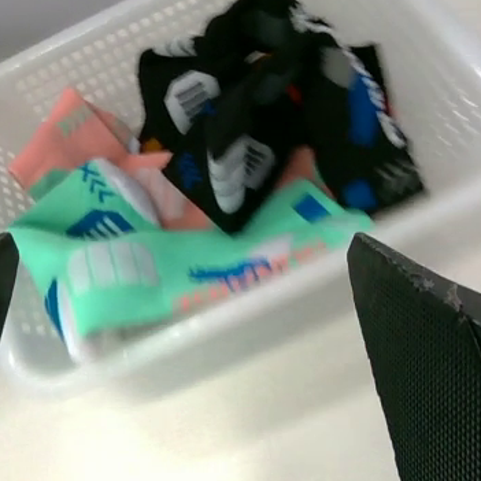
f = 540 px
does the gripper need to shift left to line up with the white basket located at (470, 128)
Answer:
No.
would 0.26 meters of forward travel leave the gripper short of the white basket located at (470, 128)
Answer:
No.
